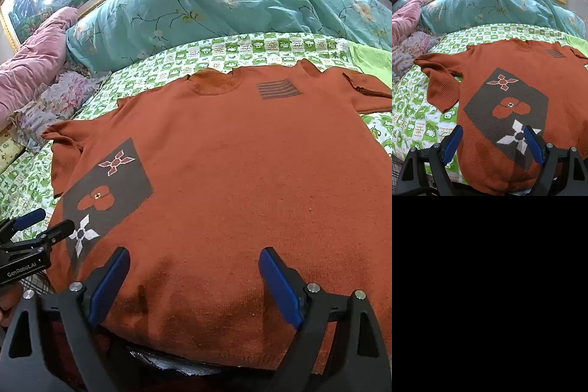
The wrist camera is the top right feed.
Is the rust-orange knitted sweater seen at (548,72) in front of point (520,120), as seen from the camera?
no
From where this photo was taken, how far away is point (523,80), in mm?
~215 mm
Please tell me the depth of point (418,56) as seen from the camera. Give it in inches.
~8.3 in
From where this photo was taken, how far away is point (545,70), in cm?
~23.8 cm
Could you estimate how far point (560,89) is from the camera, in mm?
~182 mm
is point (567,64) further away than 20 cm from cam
yes
